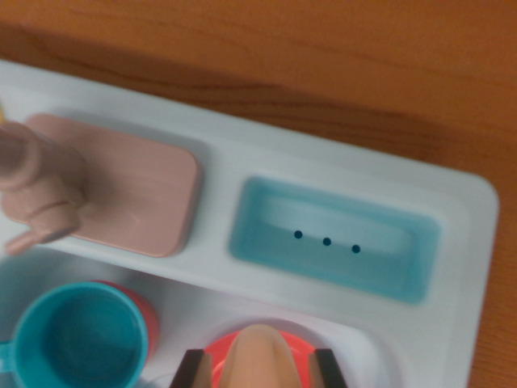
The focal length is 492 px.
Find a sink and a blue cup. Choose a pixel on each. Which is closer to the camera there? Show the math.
Sink: pixel (453, 242), depth ≈ 22.5 cm
Blue cup: pixel (76, 339), depth ≈ 26.5 cm
Depths: 22.5 < 26.5
Closer to the camera: sink
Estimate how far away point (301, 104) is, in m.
0.339
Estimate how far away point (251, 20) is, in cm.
34.7
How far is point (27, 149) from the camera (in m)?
0.177
